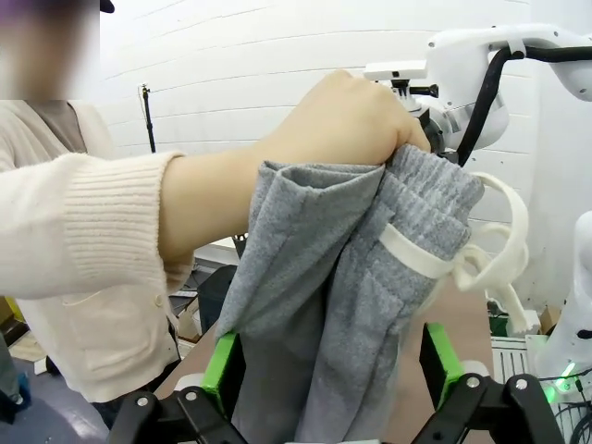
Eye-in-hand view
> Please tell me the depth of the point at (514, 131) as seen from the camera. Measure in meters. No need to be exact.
1.29 meters
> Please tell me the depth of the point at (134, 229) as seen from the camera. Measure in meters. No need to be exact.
0.17 meters
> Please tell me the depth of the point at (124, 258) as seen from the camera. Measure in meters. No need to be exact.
0.18 meters
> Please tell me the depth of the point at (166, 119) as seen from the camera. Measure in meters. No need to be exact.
2.04 meters
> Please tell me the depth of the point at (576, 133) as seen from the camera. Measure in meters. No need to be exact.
1.15 meters
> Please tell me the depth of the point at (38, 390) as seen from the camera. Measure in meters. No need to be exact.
1.37 meters
